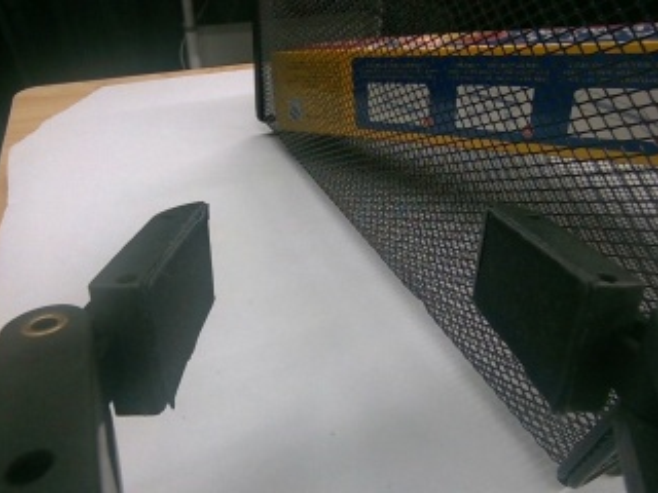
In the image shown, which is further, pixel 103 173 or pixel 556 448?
pixel 103 173

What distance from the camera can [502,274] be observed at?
0.10 metres

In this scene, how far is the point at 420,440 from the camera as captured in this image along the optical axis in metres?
0.17

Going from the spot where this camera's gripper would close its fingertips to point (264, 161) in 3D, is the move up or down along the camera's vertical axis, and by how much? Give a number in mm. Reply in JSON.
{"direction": "up", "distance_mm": 57}

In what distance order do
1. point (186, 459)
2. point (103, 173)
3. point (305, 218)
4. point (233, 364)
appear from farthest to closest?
point (103, 173) → point (305, 218) → point (233, 364) → point (186, 459)

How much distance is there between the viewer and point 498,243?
99 mm

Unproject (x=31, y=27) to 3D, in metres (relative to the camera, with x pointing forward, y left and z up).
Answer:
(1.270, 0.869, 0.640)

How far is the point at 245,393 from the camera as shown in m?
0.18

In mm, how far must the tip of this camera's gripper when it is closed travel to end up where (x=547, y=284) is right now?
47

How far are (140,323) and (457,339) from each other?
15.7cm

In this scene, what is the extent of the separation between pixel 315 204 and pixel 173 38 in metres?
1.51

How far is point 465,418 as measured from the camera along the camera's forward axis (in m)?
0.17

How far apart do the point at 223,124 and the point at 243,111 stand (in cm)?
3.1

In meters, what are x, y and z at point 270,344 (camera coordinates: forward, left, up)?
(0.196, 0.026, -0.043)

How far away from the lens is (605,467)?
0.483 feet

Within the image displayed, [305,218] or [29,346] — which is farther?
[305,218]

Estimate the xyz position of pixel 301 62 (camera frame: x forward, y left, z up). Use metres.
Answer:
(0.283, 0.018, 0.117)

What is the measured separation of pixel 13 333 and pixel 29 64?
160.4cm

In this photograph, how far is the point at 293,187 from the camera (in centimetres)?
29.6

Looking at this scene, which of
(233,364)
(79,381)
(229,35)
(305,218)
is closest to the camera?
(79,381)

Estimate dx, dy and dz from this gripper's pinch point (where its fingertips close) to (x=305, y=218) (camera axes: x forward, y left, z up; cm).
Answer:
(16.2, 1.6, 1.2)

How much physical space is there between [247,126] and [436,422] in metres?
0.28

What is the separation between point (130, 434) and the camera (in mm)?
160

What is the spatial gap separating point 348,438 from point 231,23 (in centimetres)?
170.1

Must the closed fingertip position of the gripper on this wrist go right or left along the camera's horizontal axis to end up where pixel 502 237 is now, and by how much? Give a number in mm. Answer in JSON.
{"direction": "right", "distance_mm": 36}

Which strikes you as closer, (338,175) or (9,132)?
(338,175)

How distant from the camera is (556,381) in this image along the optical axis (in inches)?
3.27
